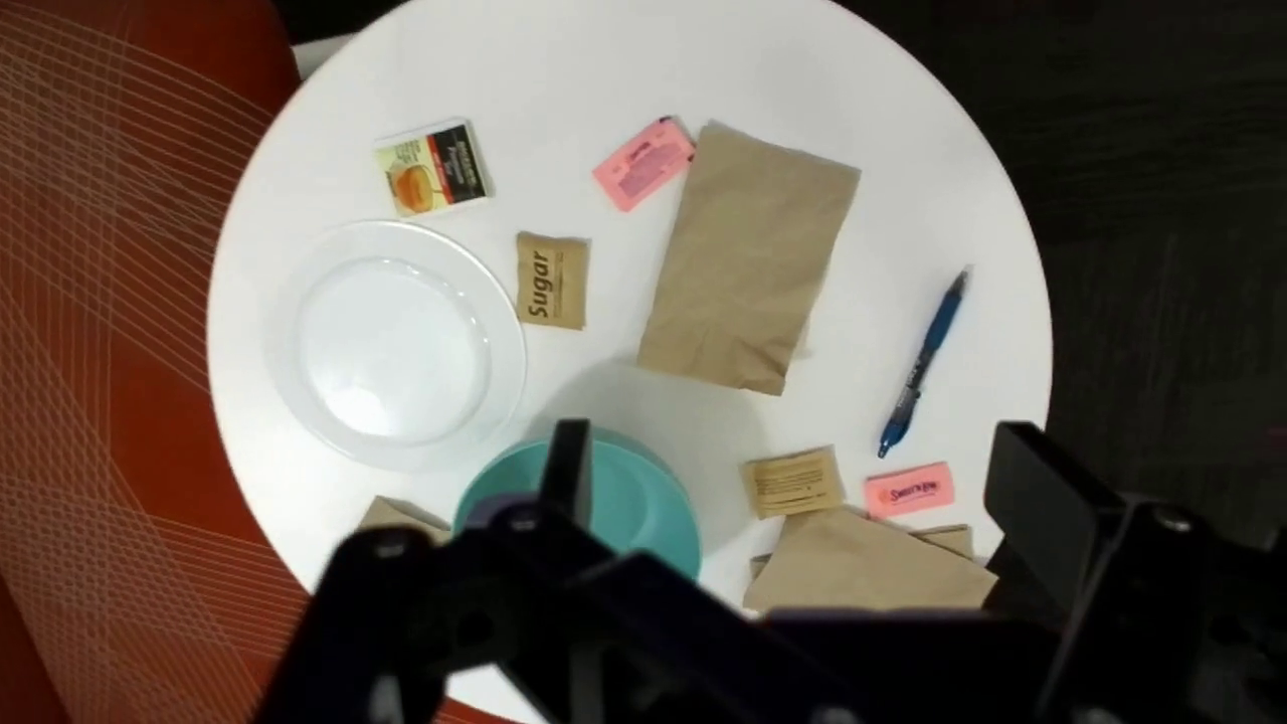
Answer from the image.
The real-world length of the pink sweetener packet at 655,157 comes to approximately 6.2 cm.
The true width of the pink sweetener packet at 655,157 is 3.3 cm.
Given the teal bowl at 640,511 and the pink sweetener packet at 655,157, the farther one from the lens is the teal bowl.
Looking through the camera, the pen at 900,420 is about 51.6 cm away.
